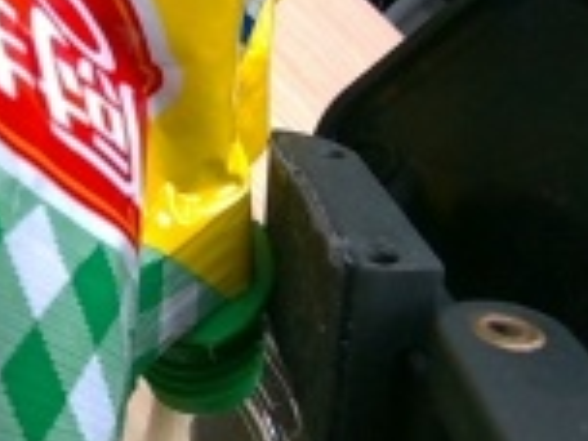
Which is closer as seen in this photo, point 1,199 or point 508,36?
point 1,199

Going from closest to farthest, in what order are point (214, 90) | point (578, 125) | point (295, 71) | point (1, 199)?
point (1, 199)
point (214, 90)
point (578, 125)
point (295, 71)

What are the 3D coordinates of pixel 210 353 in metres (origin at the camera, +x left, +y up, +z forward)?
(0.010, -0.015, 0.100)

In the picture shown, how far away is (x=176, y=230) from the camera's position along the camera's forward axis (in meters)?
0.085

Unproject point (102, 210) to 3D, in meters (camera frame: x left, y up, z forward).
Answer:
(0.015, 0.001, 0.067)

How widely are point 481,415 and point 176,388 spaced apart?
46 mm

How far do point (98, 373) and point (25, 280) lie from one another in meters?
0.013

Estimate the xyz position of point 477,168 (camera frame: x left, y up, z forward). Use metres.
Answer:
(-0.030, 0.009, 0.149)

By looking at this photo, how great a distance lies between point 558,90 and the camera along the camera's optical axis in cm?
14.4

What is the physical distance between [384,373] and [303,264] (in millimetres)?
14

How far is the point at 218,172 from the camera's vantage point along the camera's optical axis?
8.8 cm

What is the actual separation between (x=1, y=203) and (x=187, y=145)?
0.033 m

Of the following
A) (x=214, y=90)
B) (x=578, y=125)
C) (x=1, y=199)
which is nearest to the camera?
(x=1, y=199)

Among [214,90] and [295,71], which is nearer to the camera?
[214,90]

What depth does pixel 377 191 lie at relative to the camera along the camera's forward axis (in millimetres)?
95

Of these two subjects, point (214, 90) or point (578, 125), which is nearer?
point (214, 90)

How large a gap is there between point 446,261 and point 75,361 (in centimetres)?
9.7

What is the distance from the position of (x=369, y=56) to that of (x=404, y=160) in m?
0.373

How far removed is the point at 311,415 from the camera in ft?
0.295

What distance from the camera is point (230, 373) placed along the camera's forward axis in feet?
0.337

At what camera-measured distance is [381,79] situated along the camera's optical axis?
155 millimetres

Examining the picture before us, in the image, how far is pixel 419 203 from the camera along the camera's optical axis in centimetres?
15.3

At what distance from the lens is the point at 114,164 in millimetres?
69
